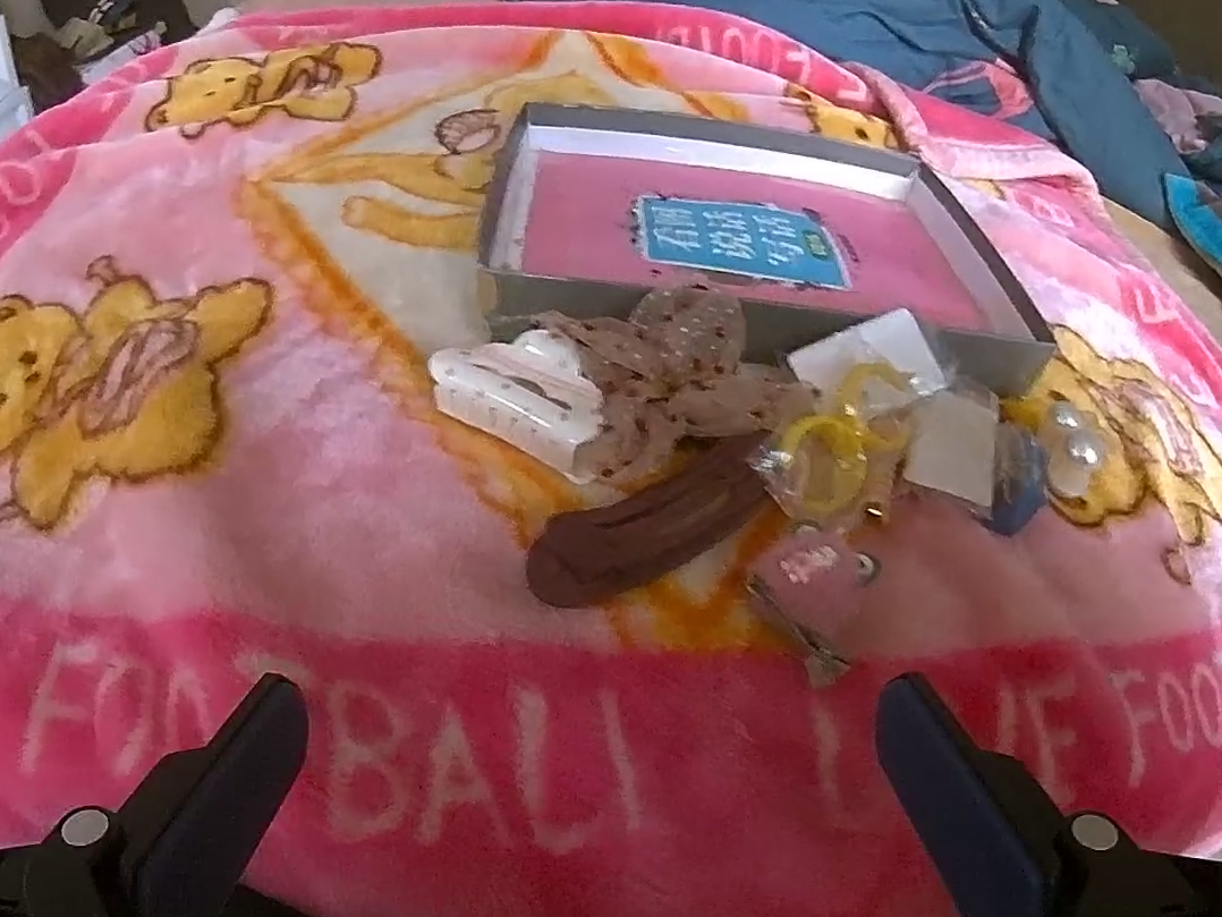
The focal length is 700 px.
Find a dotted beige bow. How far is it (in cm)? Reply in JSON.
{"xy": [692, 361], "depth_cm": 27.8}
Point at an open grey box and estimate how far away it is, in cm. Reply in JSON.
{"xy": [998, 338], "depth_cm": 30.5}
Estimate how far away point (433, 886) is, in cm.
17.4
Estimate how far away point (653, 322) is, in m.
0.281
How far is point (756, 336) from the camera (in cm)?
31.2
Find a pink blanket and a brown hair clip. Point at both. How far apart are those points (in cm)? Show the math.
Pink blanket: pixel (136, 519), depth: about 22.6 cm
Brown hair clip: pixel (646, 531), depth: about 24.4 cm
Offset in the image plane: about 19.2 cm
Depth offset = 24.4 - 22.6 = 1.8 cm
Straight-line distance = sqrt(offset in the image plane^2 + depth offset^2) = sqrt(19.2^2 + 1.8^2) = 19.3 cm
